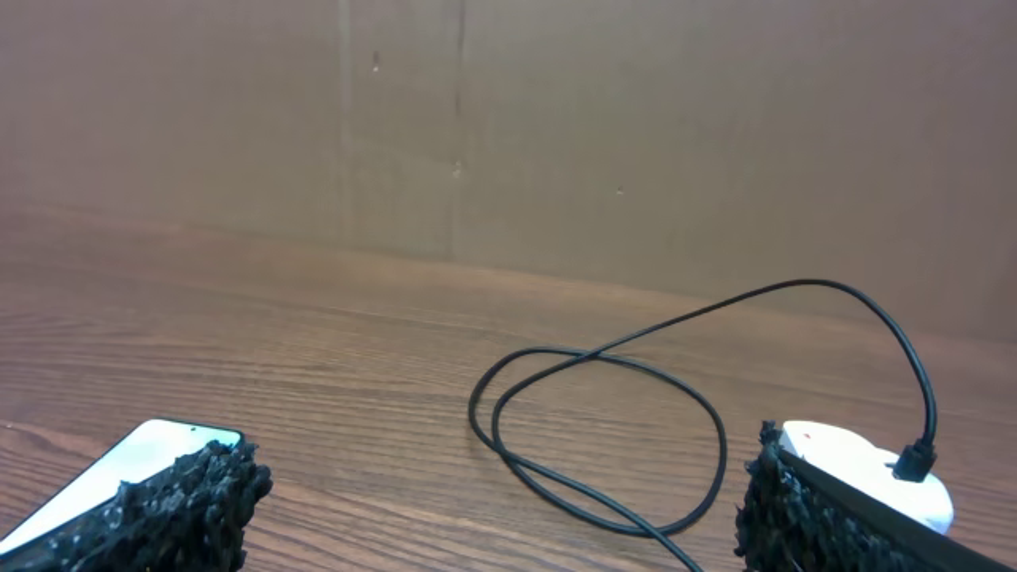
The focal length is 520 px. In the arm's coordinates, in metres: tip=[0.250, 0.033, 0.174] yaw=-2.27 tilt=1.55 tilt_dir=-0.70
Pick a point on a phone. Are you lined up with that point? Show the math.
Phone: at (164, 439)
Spot straight below the gripper: below the picture
Gap right in the picture: about -0.208 m
Gap up in the picture: about 0.183 m
Picture right, in the arm's axes = (cos(yaw), sin(yaw)) = (cos(-2.27), sin(-2.27)) = (-0.644, -0.765)
Picture up, in the arm's axes = (-sin(yaw), cos(yaw)) = (0.765, -0.644)
Move = gap right * picture right + gap up * picture up = -0.208 * (-0.644, -0.765) + 0.183 * (0.765, -0.644) = (0.274, 0.041) m
Goal = tip + move = (0.250, 0.033) + (0.274, 0.041) = (0.524, 0.074) m
Distance to move = sqrt(0.274^2 + 0.041^2) = 0.277 m
Lined up (within 0.02 m)? 0.277 >= 0.02, so no
